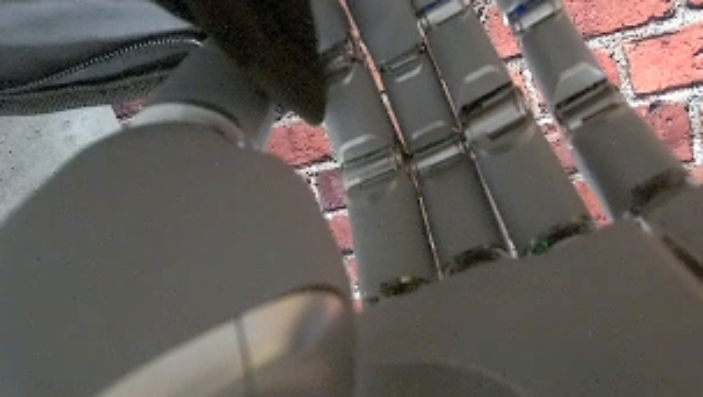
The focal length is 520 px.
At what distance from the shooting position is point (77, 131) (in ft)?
3.153

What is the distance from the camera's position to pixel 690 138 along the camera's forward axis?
0.485 m

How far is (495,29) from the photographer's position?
536 millimetres

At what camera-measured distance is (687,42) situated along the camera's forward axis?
45.5cm

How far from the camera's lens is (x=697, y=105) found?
47.1cm

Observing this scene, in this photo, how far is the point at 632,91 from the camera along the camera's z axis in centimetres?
49.6

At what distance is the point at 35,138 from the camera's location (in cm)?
90.7
